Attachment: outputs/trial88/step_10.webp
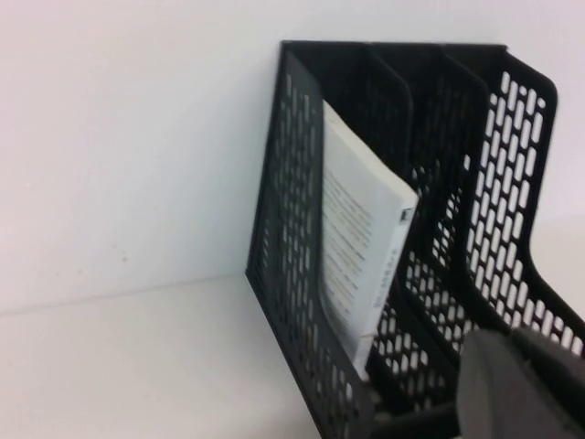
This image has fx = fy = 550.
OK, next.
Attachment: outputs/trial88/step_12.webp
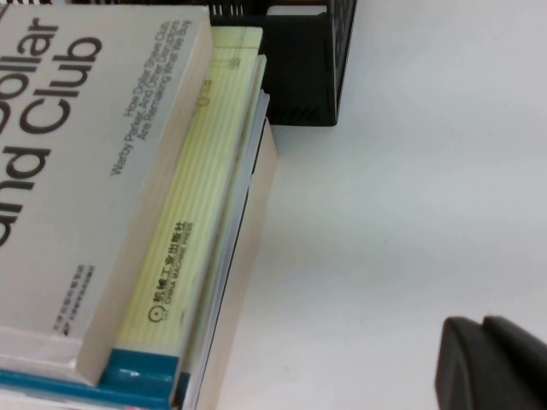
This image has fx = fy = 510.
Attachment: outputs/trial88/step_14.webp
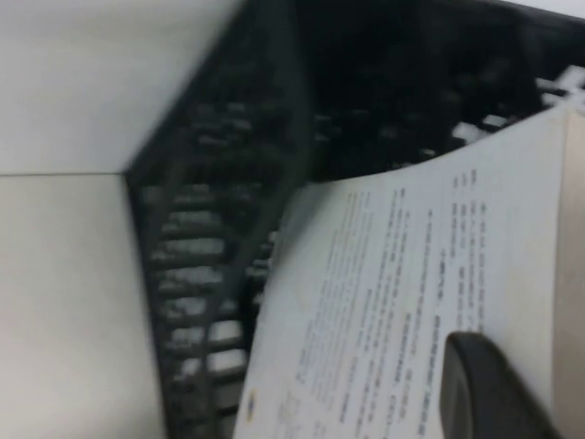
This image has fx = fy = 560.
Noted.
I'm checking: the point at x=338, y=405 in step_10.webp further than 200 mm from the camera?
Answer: yes
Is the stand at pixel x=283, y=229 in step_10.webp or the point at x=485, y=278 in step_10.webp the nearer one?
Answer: the stand at pixel x=283, y=229 in step_10.webp
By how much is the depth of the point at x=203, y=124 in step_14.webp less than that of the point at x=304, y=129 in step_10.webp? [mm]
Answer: 119 mm
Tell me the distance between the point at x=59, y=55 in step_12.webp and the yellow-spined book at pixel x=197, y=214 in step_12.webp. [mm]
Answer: approx. 103 mm
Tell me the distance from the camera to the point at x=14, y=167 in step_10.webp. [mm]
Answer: approx. 450 mm
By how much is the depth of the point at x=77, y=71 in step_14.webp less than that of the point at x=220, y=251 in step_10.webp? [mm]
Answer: 284 mm
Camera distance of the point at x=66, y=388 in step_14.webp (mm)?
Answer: approx. 404 mm
